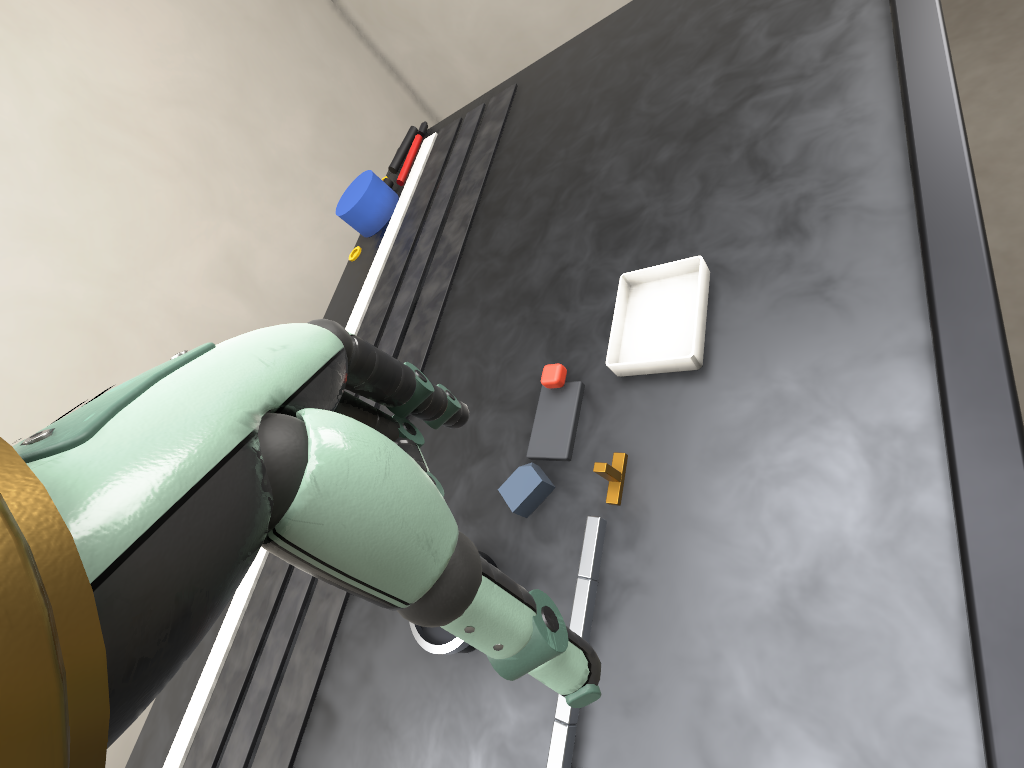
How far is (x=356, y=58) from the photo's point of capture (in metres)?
2.08

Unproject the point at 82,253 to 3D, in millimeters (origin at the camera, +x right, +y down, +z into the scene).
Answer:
(-1211, -368, 1325)

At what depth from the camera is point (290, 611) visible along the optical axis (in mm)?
727

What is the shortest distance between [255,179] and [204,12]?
556 mm

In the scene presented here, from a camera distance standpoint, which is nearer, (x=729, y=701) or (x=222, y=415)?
(x=222, y=415)

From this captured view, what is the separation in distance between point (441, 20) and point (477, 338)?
1914mm

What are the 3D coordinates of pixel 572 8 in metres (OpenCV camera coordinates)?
(0.235, -1.458, 1.825)

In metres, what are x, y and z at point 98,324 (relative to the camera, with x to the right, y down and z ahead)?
(-1.180, -0.170, 1.341)

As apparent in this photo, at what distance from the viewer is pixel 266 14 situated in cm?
178.2

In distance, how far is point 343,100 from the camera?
2.01m

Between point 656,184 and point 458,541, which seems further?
point 656,184

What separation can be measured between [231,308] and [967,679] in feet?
6.14

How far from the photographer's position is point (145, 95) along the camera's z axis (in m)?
1.47

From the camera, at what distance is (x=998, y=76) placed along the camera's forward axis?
1.27 meters

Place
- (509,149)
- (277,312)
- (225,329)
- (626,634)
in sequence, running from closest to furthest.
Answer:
(626,634)
(509,149)
(225,329)
(277,312)

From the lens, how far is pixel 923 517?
33.8 cm

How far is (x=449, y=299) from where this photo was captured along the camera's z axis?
0.86 m

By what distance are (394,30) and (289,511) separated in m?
2.58

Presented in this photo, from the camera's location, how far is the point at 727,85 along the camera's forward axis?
25.96 inches

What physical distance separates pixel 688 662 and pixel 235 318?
1.72 m

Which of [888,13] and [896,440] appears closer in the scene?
[896,440]

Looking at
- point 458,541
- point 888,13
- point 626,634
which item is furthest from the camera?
point 888,13

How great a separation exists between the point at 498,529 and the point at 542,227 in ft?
1.61
